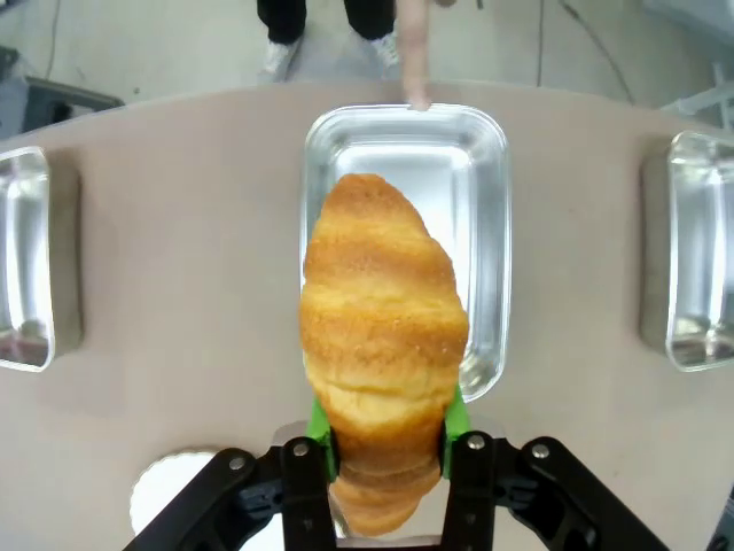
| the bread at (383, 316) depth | 112 millimetres |
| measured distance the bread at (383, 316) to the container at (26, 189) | 388 millimetres |
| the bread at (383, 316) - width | 49 millimetres |
